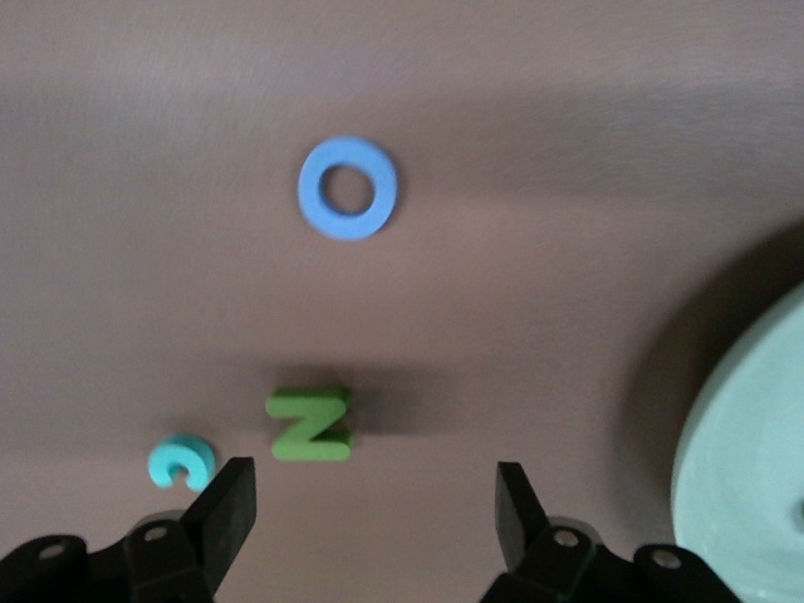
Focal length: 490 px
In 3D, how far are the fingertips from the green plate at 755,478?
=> about 15.8 cm
